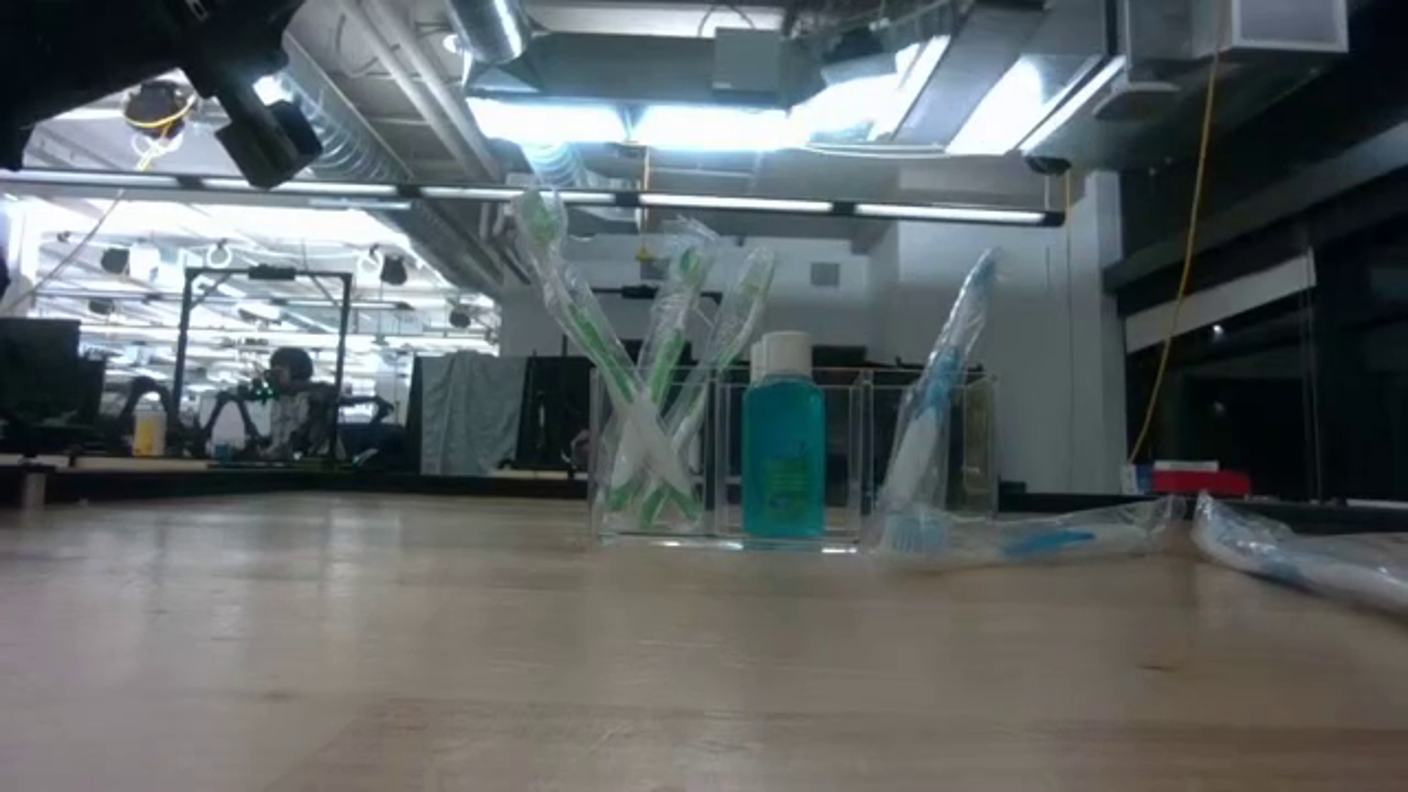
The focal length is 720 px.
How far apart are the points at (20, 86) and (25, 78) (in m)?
0.007
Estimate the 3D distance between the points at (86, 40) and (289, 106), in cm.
8.7
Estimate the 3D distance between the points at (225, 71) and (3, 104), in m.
0.121
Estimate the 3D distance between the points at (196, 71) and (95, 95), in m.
0.067
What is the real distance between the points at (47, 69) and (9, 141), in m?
0.061
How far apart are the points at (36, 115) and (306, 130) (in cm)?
12.3
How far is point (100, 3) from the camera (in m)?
0.320
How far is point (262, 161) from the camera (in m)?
0.361
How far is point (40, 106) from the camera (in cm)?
35.8
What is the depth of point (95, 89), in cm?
35.5
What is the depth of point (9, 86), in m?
0.344
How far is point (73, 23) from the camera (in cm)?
32.5
